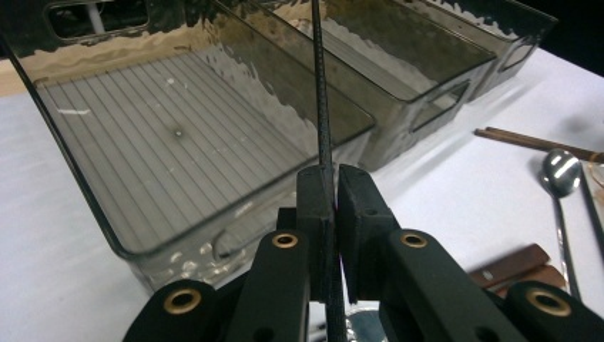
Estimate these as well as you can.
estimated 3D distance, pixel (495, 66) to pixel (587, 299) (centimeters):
23.3
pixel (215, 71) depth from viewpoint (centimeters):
32.3
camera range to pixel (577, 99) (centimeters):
41.3
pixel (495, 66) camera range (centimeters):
33.0
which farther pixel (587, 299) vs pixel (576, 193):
pixel (576, 193)
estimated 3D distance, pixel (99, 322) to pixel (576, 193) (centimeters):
39.7
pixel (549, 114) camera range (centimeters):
37.8
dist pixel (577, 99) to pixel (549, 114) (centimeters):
8.0
